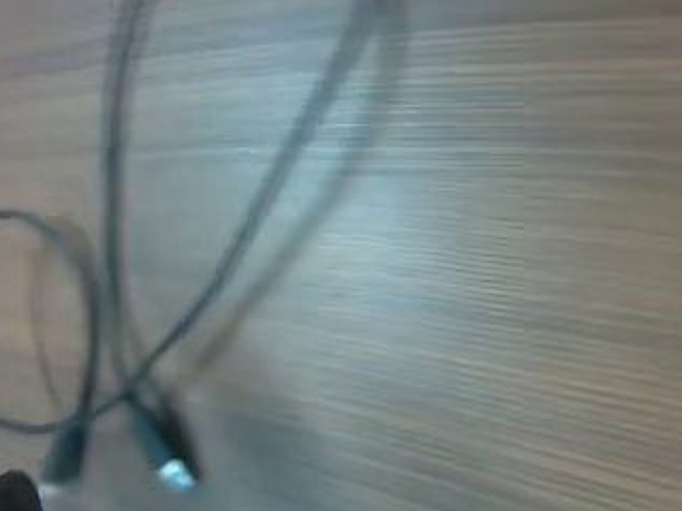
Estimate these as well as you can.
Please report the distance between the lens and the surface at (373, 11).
~26.1cm.
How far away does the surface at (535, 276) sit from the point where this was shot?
~22.5cm.
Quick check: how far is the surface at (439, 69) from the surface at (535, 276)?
~8.1cm.
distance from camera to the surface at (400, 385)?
~25.0cm.
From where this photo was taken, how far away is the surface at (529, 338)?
~22.6cm.
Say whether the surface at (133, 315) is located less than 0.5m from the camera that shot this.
Yes.
